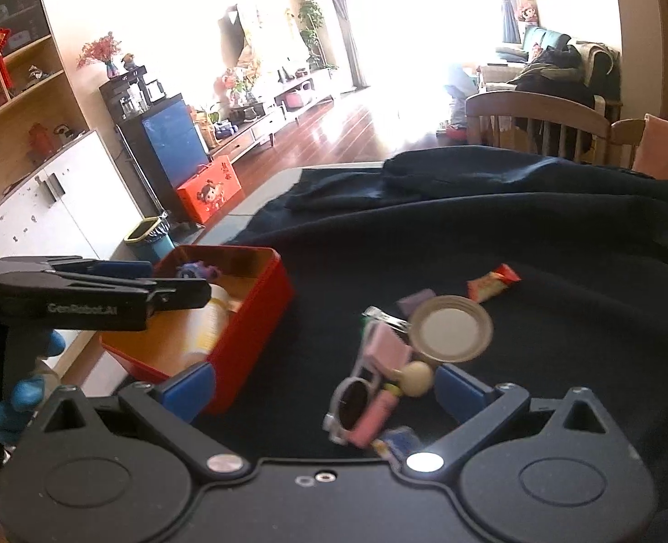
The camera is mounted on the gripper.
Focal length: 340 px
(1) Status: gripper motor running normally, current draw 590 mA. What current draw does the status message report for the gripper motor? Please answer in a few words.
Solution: 590 mA
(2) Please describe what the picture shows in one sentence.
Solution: The picture shows black gripper equipment over a table covered with a dark cloth, on which a red box and a cluster of small objects rest, with a sunlit living area in the background.
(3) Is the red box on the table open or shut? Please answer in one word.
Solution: Open
(4) Say how far pixel x=139, y=478 is from the ball @ x=417, y=378. Measure in mm. Roughly is fine. Write numbers in words.
Solution: Two hundred forty-nine millimetres.
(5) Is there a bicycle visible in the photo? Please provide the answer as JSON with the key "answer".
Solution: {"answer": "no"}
